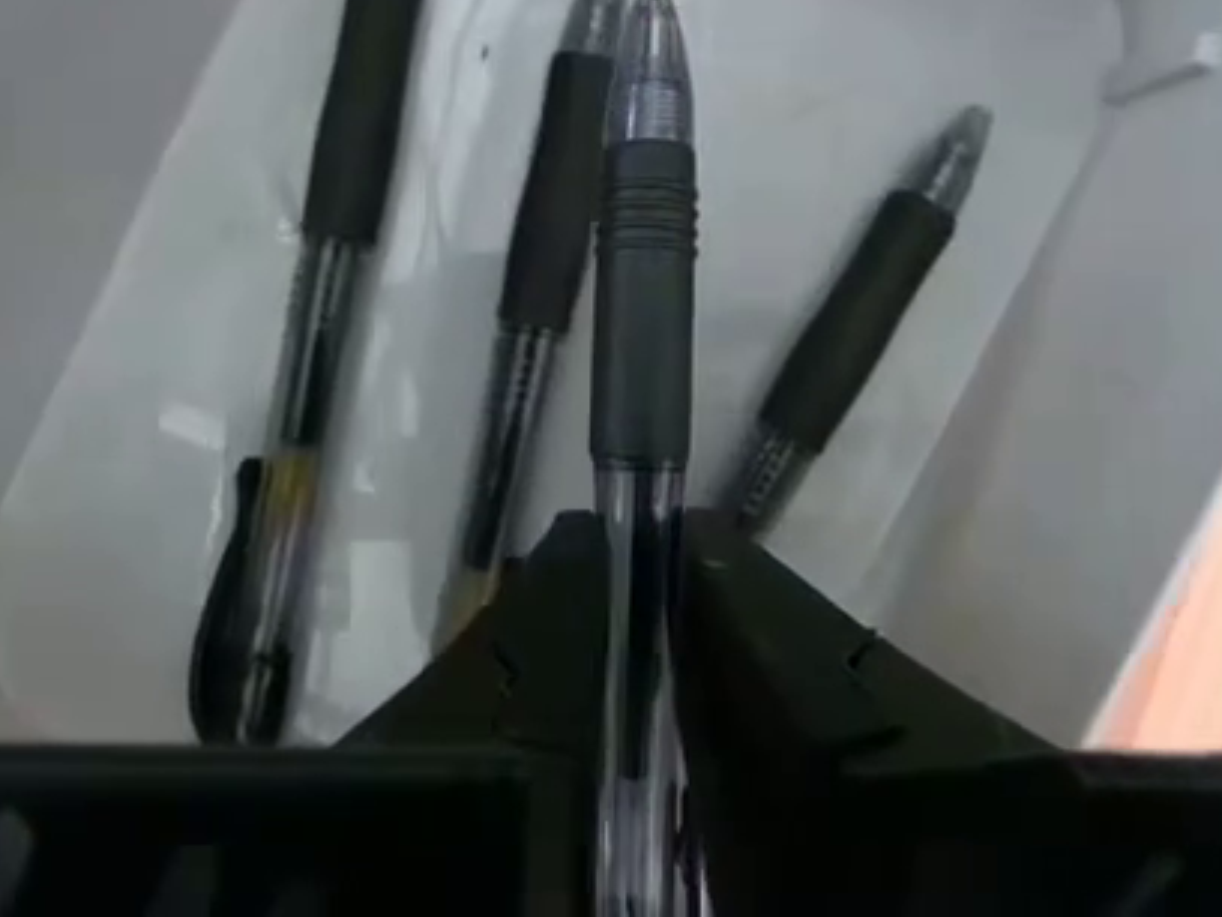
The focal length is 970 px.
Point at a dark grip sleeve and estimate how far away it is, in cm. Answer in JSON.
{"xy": [837, 349], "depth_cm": 14.0}
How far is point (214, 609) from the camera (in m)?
0.144
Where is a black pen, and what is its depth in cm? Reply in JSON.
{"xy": [253, 630], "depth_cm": 14.3}
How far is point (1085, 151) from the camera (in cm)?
14.7
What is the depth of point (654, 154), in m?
0.103
